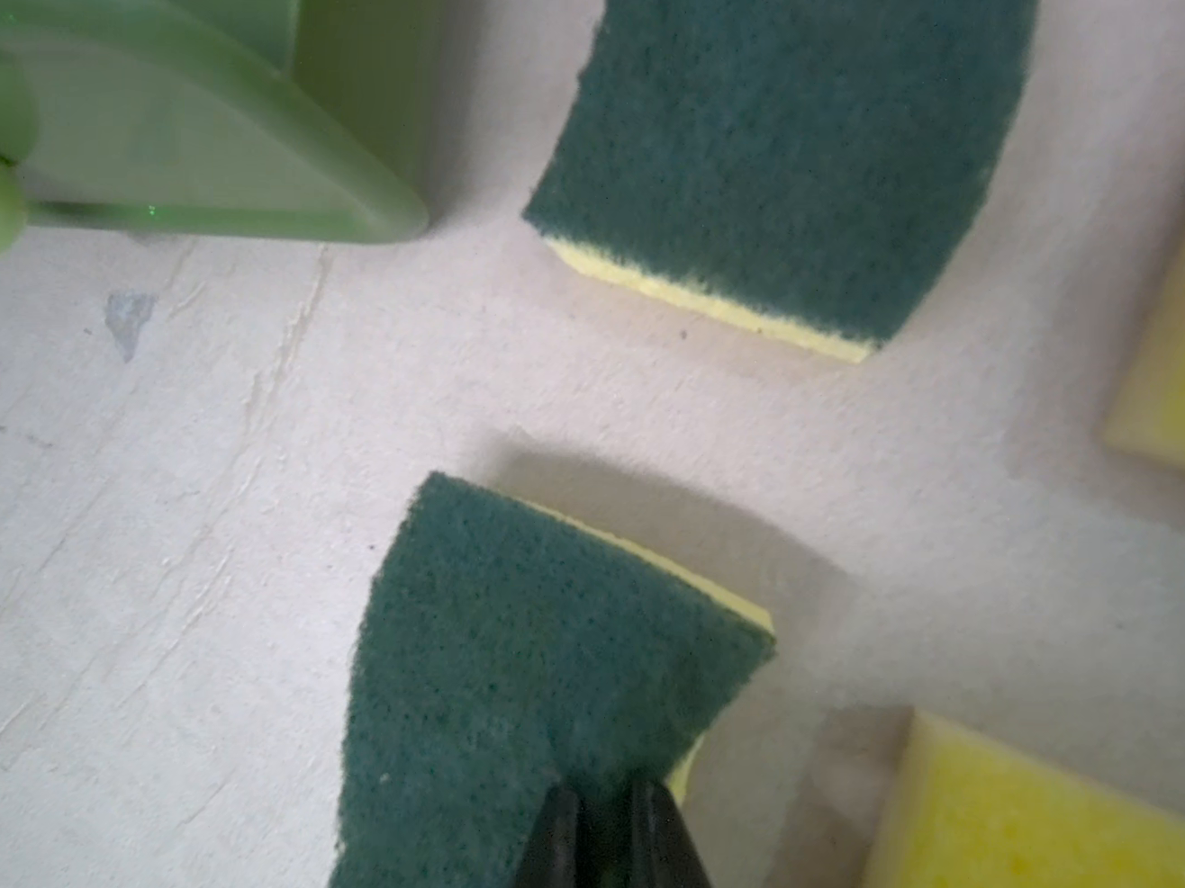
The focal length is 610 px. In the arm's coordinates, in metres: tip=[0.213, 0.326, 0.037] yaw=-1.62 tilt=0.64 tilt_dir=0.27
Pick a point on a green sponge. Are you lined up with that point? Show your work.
Green sponge: at (502, 655)
Going straight down, the gripper lands at: (609, 834)
Offset right in the picture ≈ -0.020 m
Offset up in the picture ≈ 0.024 m
Picture right, in the arm's axes = (cos(yaw), sin(yaw)) = (cos(-1.62), sin(-1.62)) = (-0.049, -0.999)
Picture up, in the arm's axes = (-sin(yaw), cos(yaw)) = (0.999, -0.049)
Move = offset right × picture right + offset up × picture up = -0.020 × (-0.049, -0.999) + 0.024 × (0.999, -0.049) = (0.025, 0.019) m
Goal = tip + move = (0.213, 0.326) + (0.025, 0.019) = (0.238, 0.345) m
Length of the move = √(0.025² + 0.019²) = 0.031 m
Lined up (within 0.02 m)? 0.031 ≥ 0.02, so no
